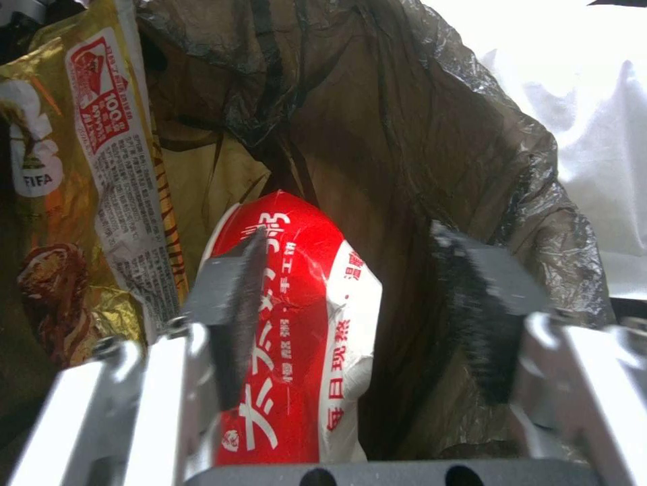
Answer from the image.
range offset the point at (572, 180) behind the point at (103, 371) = 24.4 centimeters
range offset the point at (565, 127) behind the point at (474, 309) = 22.6 centimeters
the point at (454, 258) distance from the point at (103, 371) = 9.9 centimeters
